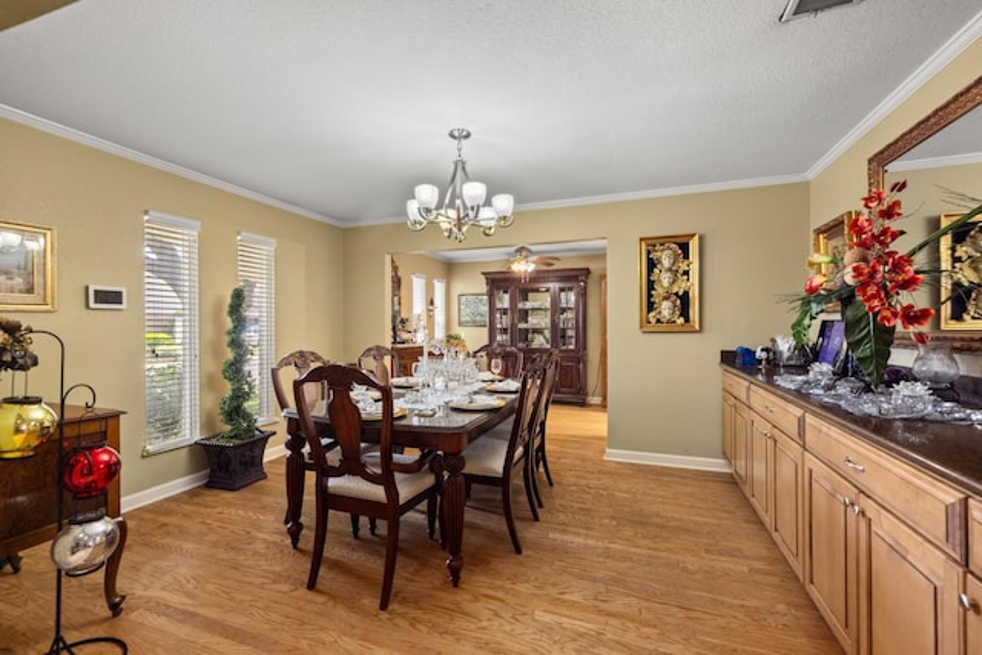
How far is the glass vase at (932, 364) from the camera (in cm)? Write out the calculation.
Edges: (911, 367), (960, 367)
Real span ~ 20.3 cm
Span in pixels = 960 - 911 = 49 px
Focal length ~ 450 px
Depth = focal length * real span / span in pixels = 450 * 20.3 / 49 = 186.4 cm
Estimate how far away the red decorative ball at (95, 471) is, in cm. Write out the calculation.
Edges: (62, 471), (119, 471)
Real span ~ 20.5 cm
Span in pixels = 119 - 62 = 57 px
Depth = focal length * real span / span in pixels = 450 * 20.5 / 57 = 161.8 cm
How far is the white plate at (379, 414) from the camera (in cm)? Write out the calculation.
Edges: (361, 416), (407, 413)
Real span ~ 24.2 cm
Span in pixels = sqrt((407 - 361)**2 + (416 - 413)**2) = 46 px
Depth = focal length * real span / span in pixels = 450 * 24.2 / 46 = 236.7 cm
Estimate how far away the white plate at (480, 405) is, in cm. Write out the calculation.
Edges: (450, 407), (505, 403)
Real span ~ 32.2 cm
Span in pixels = sqrt((505 - 450)**2 + (407 - 403)**2) = 55 px
Depth = focal length * real span / span in pixels = 450 * 32.2 / 55 = 263.5 cm
